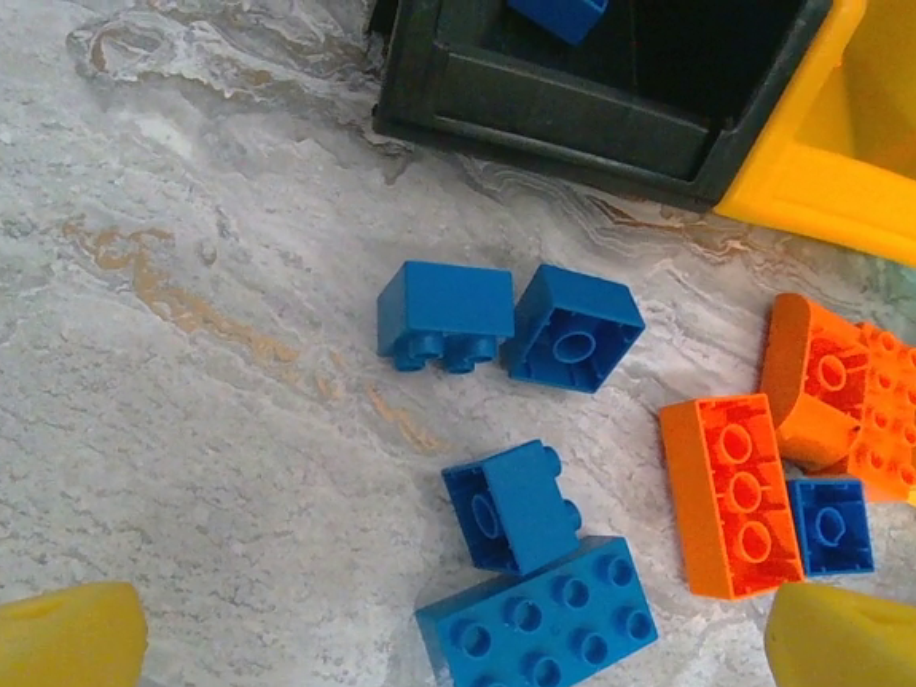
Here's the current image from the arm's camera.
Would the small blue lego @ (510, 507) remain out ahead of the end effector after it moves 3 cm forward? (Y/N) Y.
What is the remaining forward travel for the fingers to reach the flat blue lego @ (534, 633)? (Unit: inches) 2.2 in.
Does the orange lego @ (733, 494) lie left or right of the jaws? Right.
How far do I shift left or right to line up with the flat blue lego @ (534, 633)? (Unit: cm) Right by 2.2 cm.
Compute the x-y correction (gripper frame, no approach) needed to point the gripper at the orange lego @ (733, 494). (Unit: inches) Right by 3.6 in / down by 1.9 in.
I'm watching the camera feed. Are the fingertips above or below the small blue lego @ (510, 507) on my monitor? Below.
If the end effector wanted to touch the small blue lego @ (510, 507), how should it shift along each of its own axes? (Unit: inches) Right by 0.6 in / down by 1.1 in / forward by 2.5 in.
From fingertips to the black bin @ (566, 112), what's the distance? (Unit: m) 0.153 m.
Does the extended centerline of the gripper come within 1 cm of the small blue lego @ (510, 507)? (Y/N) N.
